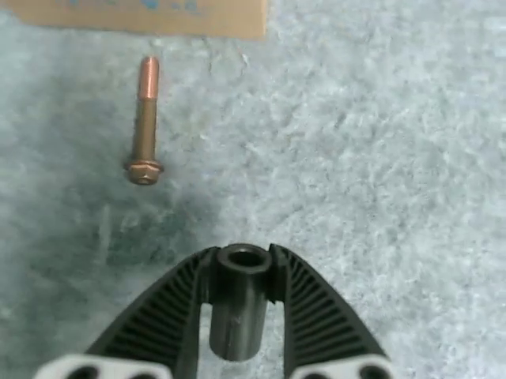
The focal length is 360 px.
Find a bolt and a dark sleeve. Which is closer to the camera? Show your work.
Bolt: pixel (144, 118), depth ≈ 19.6 cm
Dark sleeve: pixel (238, 303), depth ≈ 11.0 cm
Compare the depths: 11.0 < 19.6
Closer: dark sleeve
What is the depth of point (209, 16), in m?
0.194
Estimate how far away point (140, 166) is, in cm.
18.5
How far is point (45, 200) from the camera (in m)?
0.197
